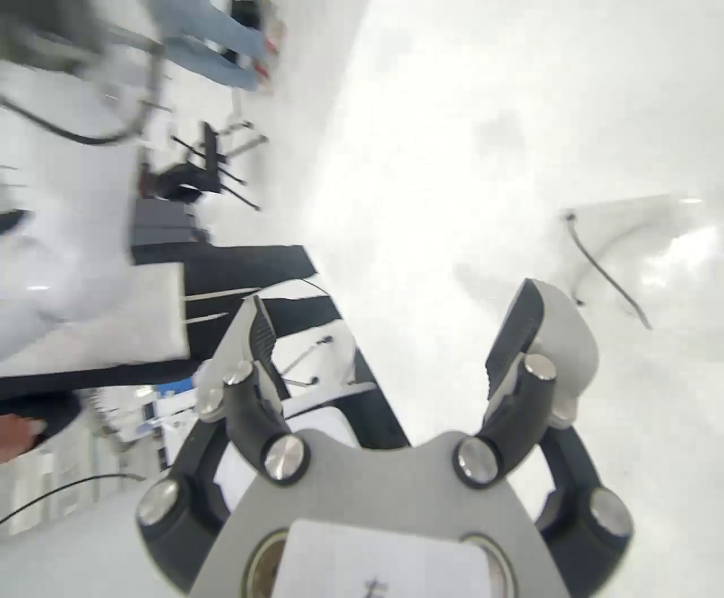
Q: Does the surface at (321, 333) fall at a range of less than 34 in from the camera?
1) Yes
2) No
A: 2) No
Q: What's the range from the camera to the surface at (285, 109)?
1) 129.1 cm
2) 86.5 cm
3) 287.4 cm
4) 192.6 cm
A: 4) 192.6 cm
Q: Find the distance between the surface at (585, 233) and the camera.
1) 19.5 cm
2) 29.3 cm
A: 1) 19.5 cm
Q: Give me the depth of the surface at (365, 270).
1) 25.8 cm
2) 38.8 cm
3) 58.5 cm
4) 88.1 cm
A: 2) 38.8 cm
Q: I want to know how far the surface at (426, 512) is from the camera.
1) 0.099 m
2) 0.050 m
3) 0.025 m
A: 2) 0.050 m
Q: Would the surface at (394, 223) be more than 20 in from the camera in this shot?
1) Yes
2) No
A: 2) No
